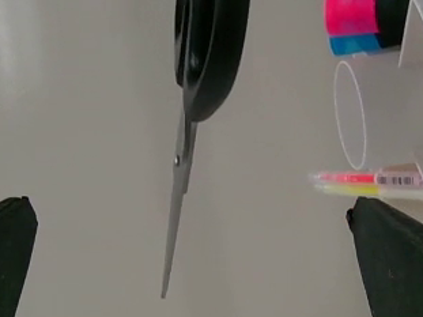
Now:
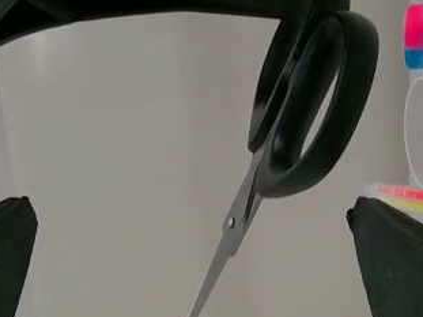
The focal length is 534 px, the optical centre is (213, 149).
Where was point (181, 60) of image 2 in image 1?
[134, 73]
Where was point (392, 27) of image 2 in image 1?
hidden
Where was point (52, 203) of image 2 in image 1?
hidden
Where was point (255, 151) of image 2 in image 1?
moved
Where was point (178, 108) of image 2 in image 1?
[136, 120]
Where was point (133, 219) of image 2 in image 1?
[102, 236]
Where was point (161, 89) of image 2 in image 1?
[117, 103]
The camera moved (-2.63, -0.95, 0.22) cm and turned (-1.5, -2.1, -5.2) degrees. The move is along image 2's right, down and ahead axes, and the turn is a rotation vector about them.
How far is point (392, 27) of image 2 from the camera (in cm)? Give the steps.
Match in image 1: hidden, so can't triangulate
Depth by eye ≈ 69.2 cm
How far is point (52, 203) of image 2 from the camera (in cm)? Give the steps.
Match in image 1: hidden, so can't triangulate
Depth by eye ≈ 75.8 cm
